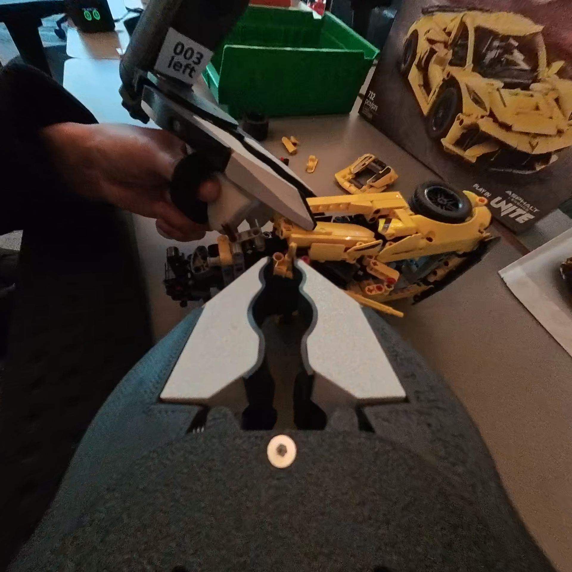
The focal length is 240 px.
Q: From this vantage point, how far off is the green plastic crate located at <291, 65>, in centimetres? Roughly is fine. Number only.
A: 39
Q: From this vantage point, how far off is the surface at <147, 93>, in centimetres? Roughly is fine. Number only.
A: 15
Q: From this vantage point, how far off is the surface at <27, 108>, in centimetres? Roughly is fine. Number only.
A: 19
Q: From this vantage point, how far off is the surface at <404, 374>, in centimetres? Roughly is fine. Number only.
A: 7
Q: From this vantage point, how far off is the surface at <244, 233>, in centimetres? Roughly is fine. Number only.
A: 16
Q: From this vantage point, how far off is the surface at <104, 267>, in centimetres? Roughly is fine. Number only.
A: 23
